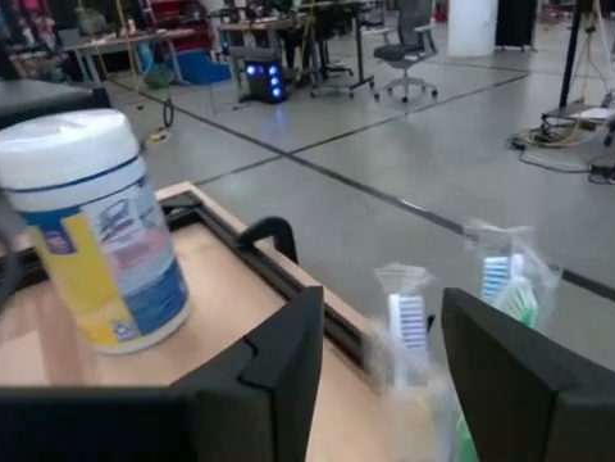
closer: the spot at <331, 340> or the spot at <495, 69>: spot at <331, 340>
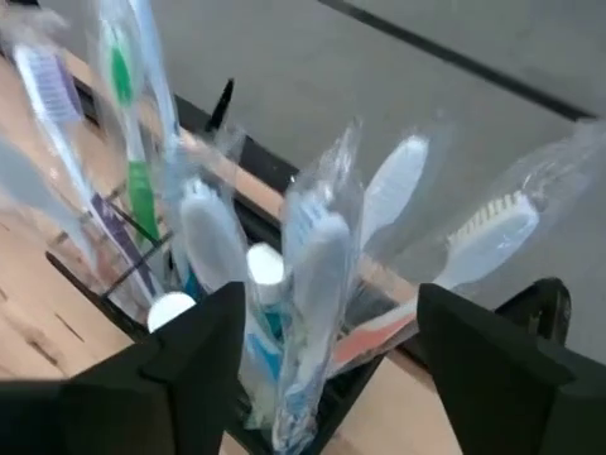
closer: the spot at <101, 276> or the spot at <94, 319>: spot at <101, 276>
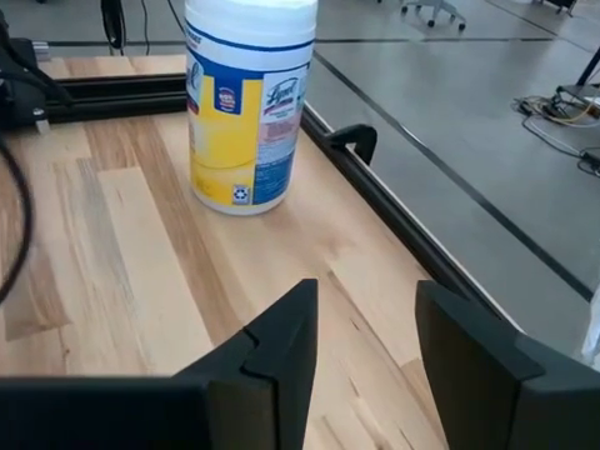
closer: the spot at <460, 68> or the spot at <53, 156>: spot at <53, 156>
